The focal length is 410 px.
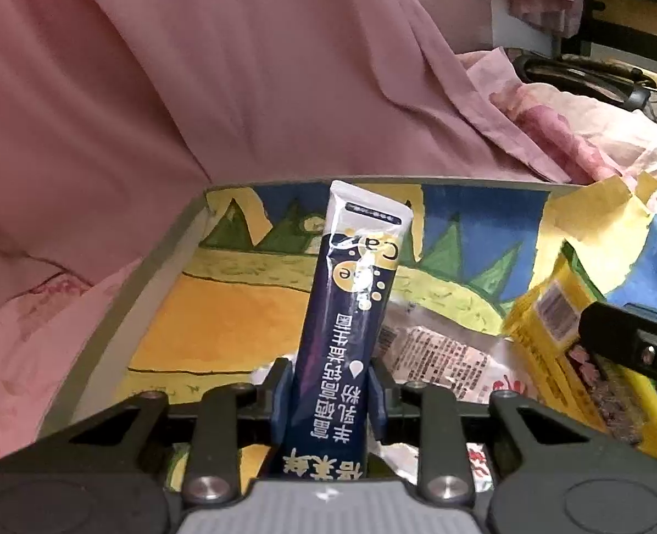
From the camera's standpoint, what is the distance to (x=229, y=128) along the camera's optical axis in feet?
1.325

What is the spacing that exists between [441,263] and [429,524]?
22.5 centimetres

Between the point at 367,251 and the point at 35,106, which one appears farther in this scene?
the point at 35,106

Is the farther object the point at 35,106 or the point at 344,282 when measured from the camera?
the point at 35,106

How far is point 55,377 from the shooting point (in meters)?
0.216

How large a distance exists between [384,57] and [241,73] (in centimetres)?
14.7

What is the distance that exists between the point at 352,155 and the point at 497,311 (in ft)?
0.814

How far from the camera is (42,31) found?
10.37 inches

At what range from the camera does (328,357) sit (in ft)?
0.472

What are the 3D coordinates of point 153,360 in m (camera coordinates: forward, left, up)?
(0.223, 0.104, -0.056)

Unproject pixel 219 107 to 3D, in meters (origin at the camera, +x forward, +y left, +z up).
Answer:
(0.387, 0.112, 0.164)

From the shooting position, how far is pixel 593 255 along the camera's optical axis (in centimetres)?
24.3

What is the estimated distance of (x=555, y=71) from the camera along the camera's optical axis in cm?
43.9

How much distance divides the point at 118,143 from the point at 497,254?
357 mm

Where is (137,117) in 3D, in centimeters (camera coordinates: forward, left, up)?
(35.8, 19.1, 15.0)

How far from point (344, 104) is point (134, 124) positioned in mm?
219

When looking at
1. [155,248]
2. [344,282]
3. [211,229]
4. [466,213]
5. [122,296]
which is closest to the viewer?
[344,282]

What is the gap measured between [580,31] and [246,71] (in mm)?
650

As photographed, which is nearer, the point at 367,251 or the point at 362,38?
the point at 367,251

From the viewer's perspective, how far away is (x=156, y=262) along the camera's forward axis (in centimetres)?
26.1

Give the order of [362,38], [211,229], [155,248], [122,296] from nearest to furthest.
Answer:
[122,296] → [155,248] → [211,229] → [362,38]

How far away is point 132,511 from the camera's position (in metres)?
0.049

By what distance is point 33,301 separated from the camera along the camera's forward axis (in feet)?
0.912
